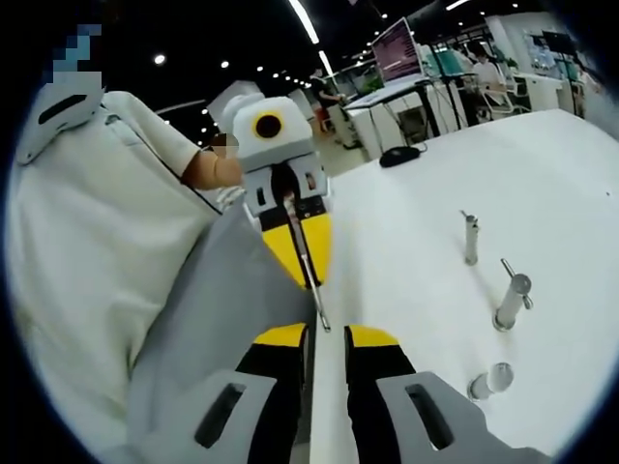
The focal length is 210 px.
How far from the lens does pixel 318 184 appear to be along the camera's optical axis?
0.544 feet

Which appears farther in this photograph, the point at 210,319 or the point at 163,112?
the point at 163,112

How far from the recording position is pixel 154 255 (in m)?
0.169

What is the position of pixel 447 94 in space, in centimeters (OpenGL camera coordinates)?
(119.2, 132.7, -129.1)

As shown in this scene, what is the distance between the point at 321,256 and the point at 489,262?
0.201 m

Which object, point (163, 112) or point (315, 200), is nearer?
point (315, 200)

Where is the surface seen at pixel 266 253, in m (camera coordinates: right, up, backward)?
(-0.087, -0.029, -0.325)

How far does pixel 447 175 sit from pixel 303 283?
36.7 cm

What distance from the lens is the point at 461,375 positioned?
114 mm

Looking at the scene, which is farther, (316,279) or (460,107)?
(460,107)

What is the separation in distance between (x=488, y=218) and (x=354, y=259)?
0.212m

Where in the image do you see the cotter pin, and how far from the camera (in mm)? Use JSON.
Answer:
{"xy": [309, 275], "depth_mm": 125}

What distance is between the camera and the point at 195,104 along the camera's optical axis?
10.803ft

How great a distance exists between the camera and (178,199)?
231 mm

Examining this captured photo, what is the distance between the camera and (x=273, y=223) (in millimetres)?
148

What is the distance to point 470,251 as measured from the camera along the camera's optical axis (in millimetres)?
181

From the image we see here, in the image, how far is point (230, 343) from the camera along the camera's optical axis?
0.202 meters

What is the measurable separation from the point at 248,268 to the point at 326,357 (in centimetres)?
16.5
